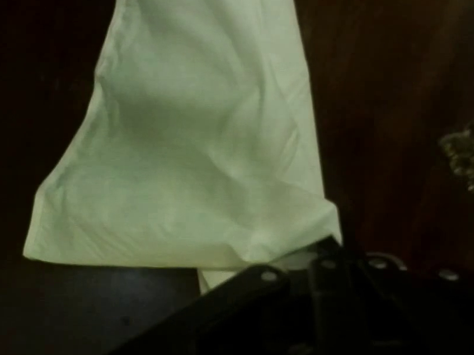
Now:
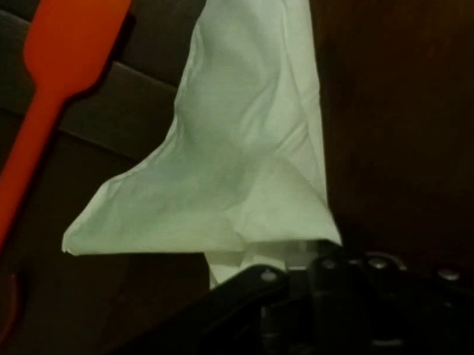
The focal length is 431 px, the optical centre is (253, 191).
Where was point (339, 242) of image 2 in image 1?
on the gripper
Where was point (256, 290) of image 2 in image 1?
on the gripper
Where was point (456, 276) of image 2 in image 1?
on the gripper
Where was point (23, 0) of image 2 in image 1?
out of view
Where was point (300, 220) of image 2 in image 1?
moved
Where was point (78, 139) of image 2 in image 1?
out of view
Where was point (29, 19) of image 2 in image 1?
out of view
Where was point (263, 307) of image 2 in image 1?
on the gripper
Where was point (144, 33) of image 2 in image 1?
out of view
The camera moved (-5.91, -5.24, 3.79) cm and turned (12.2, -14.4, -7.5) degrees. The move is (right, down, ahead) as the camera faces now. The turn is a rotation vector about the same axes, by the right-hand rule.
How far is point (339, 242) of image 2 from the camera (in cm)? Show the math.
Match in image 1: it moves with the camera, so can't triangulate
Estimated depth ≈ 14.6 cm
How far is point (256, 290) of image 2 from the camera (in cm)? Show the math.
Match in image 1: it moves with the camera, so can't triangulate
Estimated depth ≈ 11.3 cm
